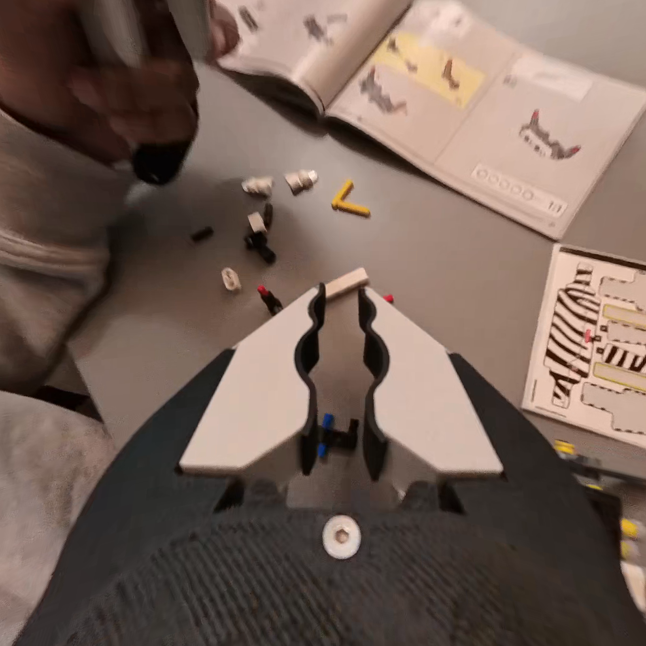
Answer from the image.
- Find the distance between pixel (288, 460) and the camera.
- I'd say 7.1 centimeters.
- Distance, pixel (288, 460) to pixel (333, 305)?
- Looks like 14.6 centimeters.
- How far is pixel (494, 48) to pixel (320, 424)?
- Looks like 29.3 centimeters.
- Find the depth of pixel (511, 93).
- It's roughly 21.4 centimeters from the lens.
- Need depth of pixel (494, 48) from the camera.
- That's 22.0 centimeters.
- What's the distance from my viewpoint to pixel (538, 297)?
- Depth: 18.4 centimeters.
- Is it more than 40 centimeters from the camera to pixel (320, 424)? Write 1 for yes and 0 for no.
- 0
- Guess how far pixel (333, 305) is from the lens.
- Looks like 21.0 centimeters.
